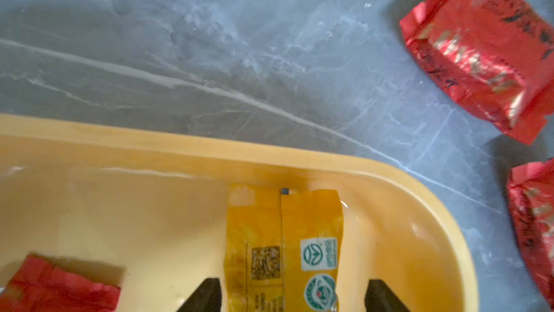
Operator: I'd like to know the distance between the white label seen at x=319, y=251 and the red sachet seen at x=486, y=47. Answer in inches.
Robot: They're about 5.2 in apart.
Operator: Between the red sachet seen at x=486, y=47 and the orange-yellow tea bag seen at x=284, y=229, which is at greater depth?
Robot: The red sachet is further.
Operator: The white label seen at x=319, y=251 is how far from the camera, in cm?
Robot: Estimated at 10.1 cm.
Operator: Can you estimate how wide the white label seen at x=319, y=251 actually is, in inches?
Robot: 0.6 in wide.
